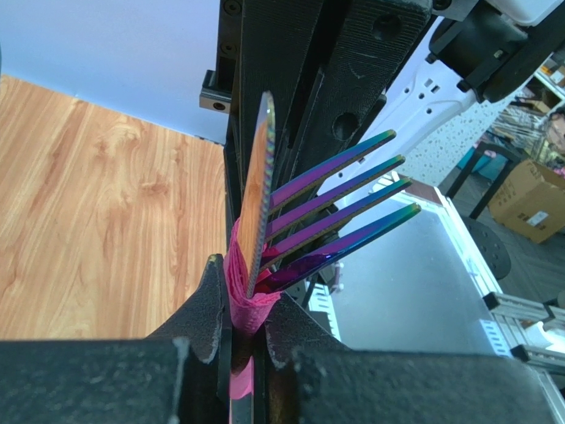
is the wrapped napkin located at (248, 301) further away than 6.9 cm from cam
yes
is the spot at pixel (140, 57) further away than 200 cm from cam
no
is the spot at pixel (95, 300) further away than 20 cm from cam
yes
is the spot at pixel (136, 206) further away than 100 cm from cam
no
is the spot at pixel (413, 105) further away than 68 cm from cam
no
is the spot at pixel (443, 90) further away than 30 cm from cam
yes
